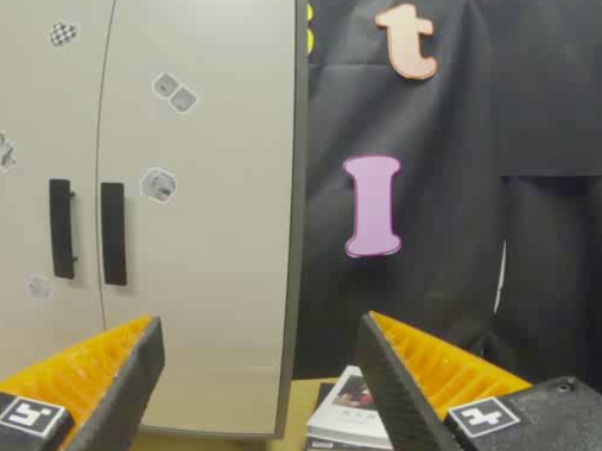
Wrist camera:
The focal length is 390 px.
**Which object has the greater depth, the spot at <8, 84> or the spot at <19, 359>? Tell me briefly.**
I'd go with the spot at <19, 359>.

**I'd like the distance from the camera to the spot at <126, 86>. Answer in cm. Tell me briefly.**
The spot at <126, 86> sits about 41.4 cm away.

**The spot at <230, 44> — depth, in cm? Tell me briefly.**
The spot at <230, 44> sits about 42.4 cm away.

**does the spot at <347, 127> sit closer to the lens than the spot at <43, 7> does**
nope

